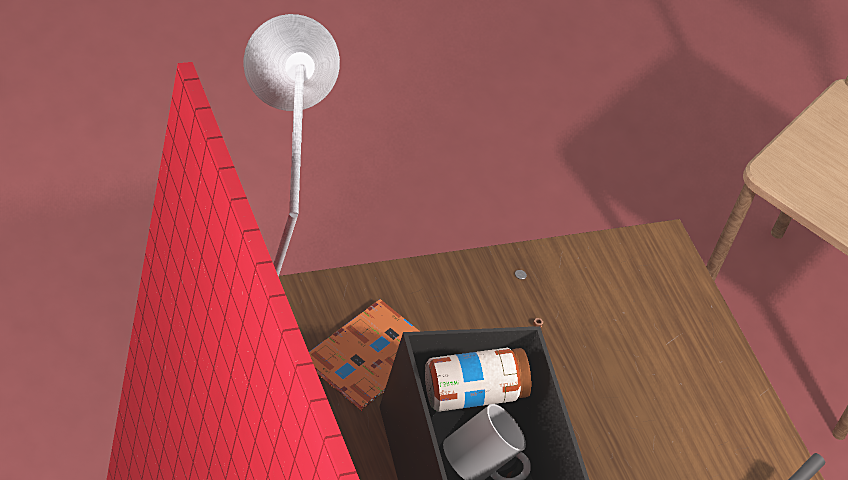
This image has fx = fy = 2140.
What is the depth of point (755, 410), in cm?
320.0
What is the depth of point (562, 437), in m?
2.904
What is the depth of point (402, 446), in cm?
295.1
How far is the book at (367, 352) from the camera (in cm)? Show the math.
Real size ≈ 9.8 cm
Opposite edges: (340, 329), (390, 371)
Size in the image = √((390 − 340)² + (371 − 329)²) = 65 px
Distance = focal length × real size / size in the image = 2140 × 9.8 / 65 = 322.6 cm
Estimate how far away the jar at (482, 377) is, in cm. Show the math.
Real size ≈ 14.0 cm
Opposite edges: (426, 385), (529, 372)
Size in the image = √((529 − 426)² + (385 − 372)²) = 104 px
Distance = focal length × real size / size in the image = 2140 × 14.0 / 104 = 288.1 cm
